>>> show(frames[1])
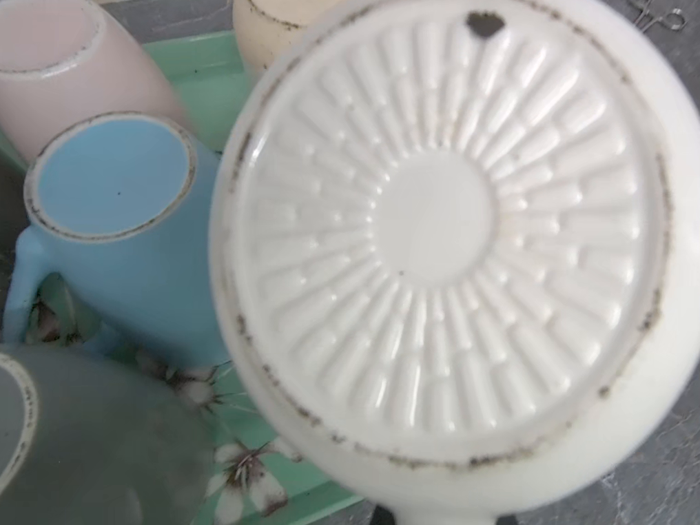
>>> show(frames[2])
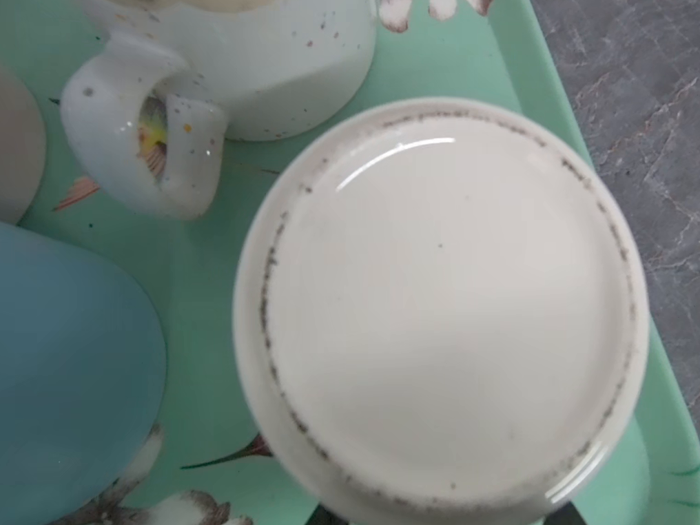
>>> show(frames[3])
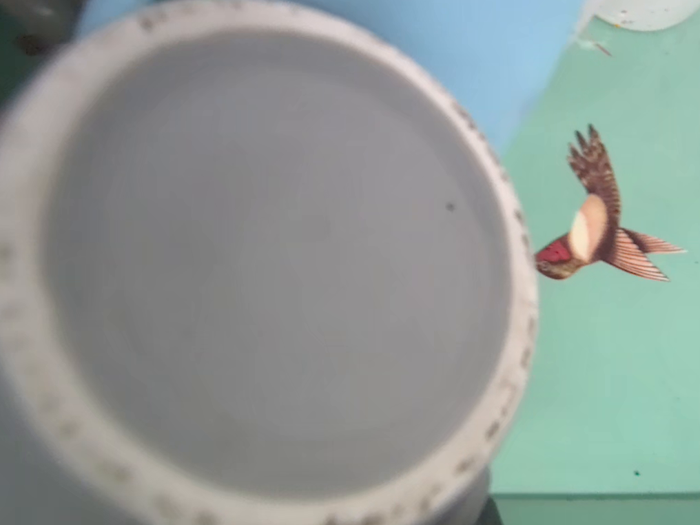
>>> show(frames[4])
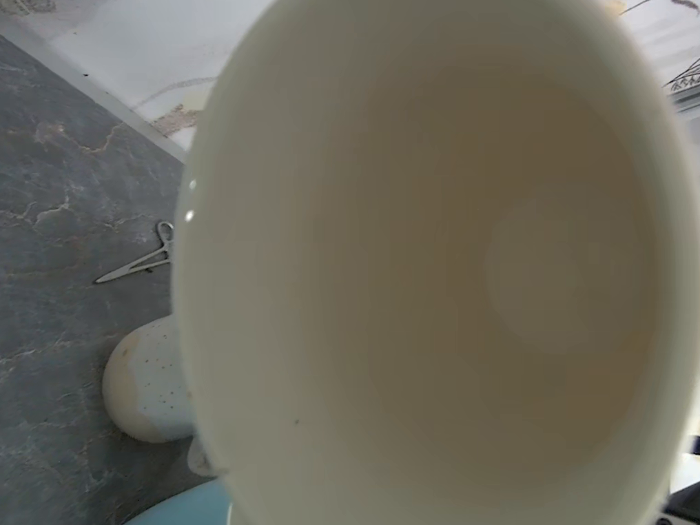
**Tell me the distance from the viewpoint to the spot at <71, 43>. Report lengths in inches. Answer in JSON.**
{"estimate_in": 18.9}

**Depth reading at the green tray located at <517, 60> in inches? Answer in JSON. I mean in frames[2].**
{"estimate_in": 6.8}

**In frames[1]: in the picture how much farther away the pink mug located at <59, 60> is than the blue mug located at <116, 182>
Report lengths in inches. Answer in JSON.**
{"estimate_in": 1.3}

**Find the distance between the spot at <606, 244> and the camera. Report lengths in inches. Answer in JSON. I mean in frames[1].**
{"estimate_in": 2.4}

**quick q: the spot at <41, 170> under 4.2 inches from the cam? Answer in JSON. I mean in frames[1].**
{"estimate": false}

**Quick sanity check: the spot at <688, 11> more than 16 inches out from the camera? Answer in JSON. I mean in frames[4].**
{"estimate": true}

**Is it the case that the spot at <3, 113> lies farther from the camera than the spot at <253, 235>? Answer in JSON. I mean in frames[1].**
{"estimate": true}

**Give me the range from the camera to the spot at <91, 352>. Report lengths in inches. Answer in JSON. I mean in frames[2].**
{"estimate_in": 5.4}

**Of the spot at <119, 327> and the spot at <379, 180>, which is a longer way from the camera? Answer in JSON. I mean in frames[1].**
{"estimate": "spot at <119, 327>"}

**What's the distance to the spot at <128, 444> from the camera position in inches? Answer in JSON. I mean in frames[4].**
{"estimate_in": 15.3}

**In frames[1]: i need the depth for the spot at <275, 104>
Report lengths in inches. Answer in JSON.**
{"estimate_in": 3.3}

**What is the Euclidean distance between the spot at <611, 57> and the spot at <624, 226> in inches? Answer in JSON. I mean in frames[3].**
{"estimate_in": 2.6}

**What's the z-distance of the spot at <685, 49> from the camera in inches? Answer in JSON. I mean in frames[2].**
{"estimate_in": 6.9}

